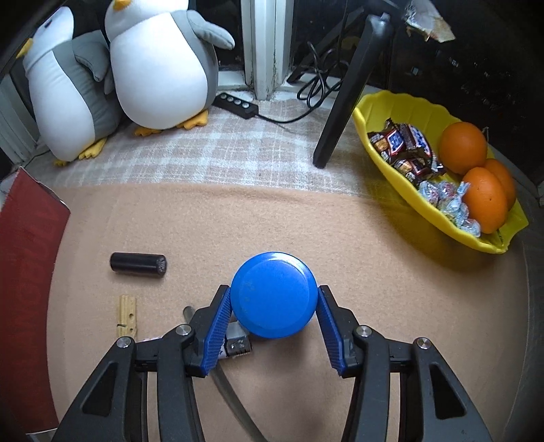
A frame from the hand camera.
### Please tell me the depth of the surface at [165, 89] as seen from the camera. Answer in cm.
Estimated at 15.3cm.

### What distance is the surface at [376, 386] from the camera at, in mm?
Depth: 47mm.

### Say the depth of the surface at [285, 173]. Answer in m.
Maybe 0.188m.

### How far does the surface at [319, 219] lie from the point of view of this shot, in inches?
I'd estimate 6.7in.

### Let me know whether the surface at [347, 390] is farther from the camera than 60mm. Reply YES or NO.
YES

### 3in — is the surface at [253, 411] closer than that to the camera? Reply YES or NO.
NO

